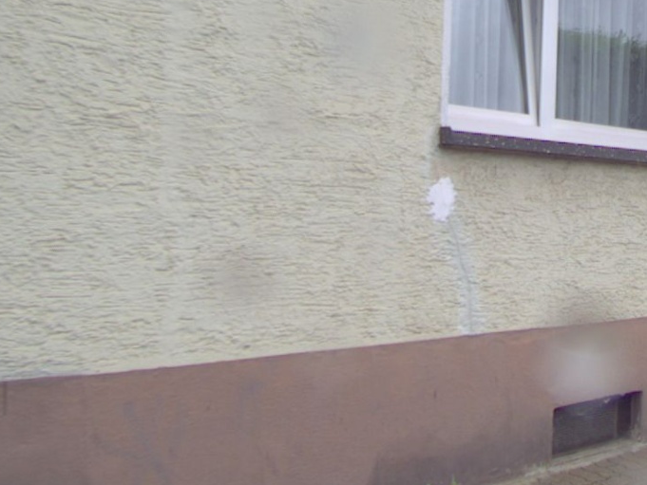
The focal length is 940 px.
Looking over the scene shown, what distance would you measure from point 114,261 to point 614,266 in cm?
282

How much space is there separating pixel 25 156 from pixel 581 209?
2.86m

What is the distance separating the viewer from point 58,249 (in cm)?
329

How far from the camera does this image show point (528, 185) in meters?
4.63

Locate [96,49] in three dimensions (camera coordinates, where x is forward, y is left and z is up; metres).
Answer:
(3.36, 0.76, 0.63)

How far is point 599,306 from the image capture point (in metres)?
4.96

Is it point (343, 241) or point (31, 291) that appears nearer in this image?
point (31, 291)

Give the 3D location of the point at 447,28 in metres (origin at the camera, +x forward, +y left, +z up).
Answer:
(4.29, -0.58, 0.95)

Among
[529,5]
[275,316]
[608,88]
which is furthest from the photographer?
[608,88]

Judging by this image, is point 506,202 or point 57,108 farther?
point 506,202

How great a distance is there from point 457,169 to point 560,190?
29.3 inches

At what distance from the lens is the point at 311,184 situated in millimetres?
3851

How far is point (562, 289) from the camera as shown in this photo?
4.81 metres

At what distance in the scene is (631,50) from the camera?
5.89 metres

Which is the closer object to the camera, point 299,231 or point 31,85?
point 31,85

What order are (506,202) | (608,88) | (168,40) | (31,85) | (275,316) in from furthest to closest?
(608,88) > (506,202) > (275,316) > (168,40) > (31,85)

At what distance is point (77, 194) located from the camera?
10.9ft

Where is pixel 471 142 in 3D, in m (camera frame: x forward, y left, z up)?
(4.35, -0.70, 0.45)

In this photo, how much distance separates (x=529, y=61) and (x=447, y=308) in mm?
1480

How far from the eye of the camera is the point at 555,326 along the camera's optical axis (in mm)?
4760

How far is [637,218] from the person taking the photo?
16.9 ft

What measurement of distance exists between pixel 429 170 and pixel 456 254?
16.3 inches

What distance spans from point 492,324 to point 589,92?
1894 mm
